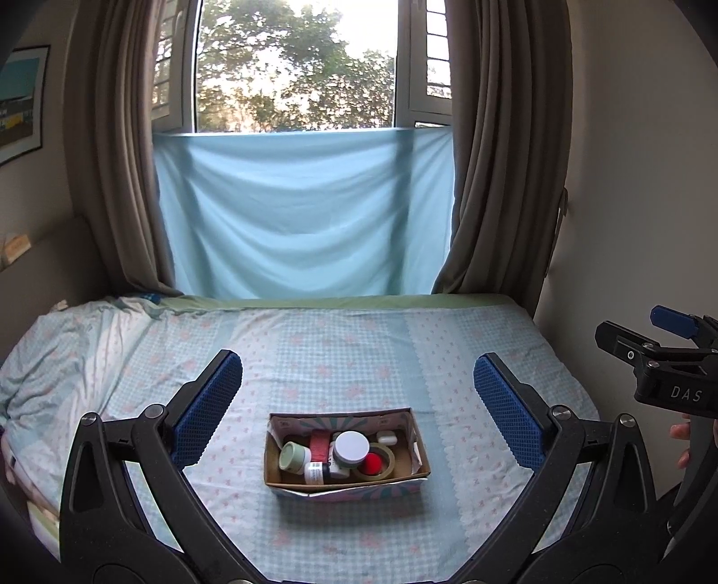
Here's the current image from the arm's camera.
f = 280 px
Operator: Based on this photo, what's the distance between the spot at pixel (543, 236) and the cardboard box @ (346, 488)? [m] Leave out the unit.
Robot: 1.100
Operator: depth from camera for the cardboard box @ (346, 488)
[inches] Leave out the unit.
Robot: 15.8
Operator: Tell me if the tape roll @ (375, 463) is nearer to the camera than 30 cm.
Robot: no
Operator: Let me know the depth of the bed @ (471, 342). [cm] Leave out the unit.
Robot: 85.2
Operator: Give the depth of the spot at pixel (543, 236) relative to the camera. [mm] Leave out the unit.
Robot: 950
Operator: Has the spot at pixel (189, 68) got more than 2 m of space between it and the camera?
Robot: no
